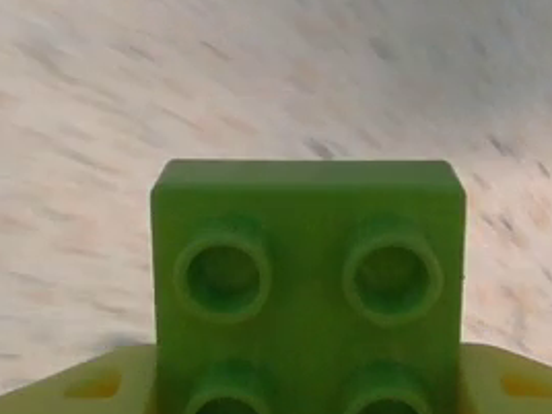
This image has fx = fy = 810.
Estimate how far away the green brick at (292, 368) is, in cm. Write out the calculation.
Physical span ≈ 3.1 cm
Edge pixels: (159, 368), (456, 368)
Apparent span = 456 - 159 = 297 px
Depth = focal length · physical span / apparent span = 810 · 3.1 / 297 = 8.5 cm
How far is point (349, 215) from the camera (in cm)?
8.5
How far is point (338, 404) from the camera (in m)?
0.087
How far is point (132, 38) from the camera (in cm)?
19.0
